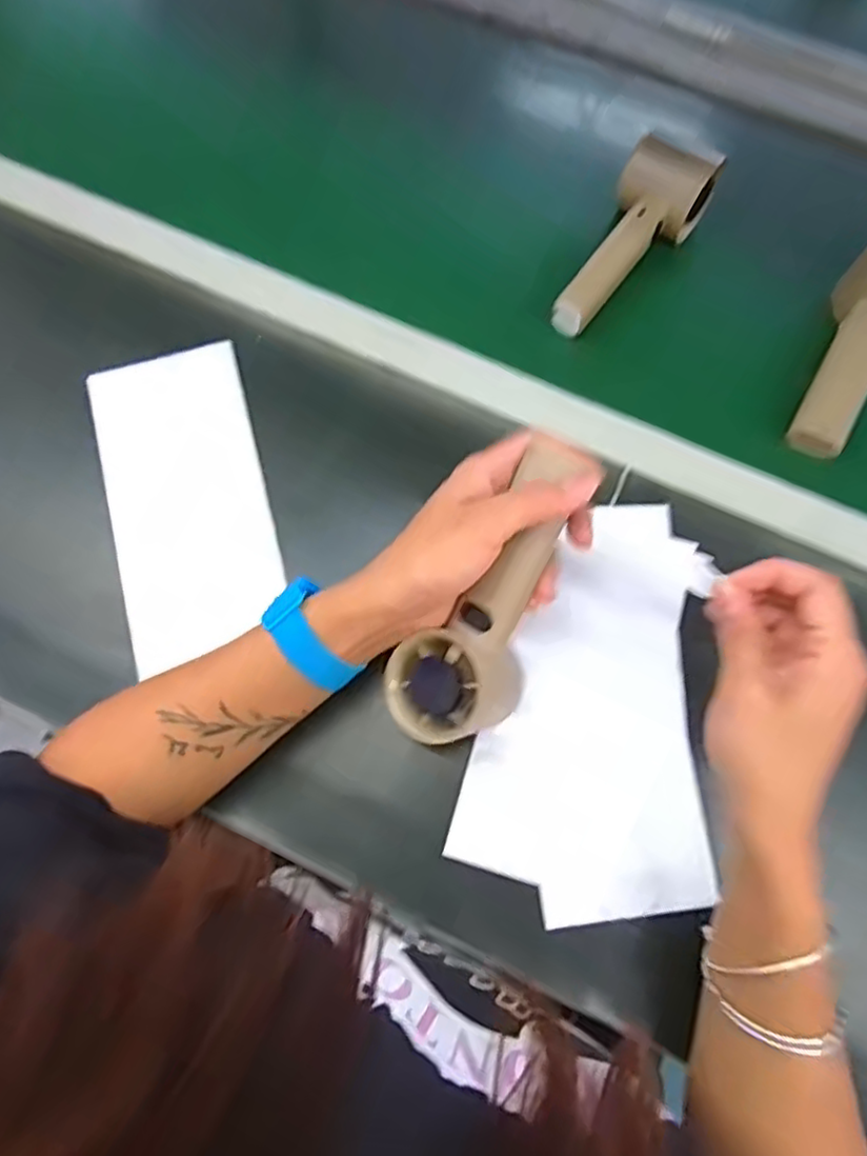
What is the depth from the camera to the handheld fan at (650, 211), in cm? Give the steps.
Edges: (673, 142), (571, 338)
Actual span across the view ~ 15.2 cm
Span in pixels = sqrt((673 - 571)**2 + (338 - 142)**2) = 221 px
Focal length ~ 700 px
Depth = focal length * actual span / span in pixels = 700 * 15.2 / 221 = 48.1 cm
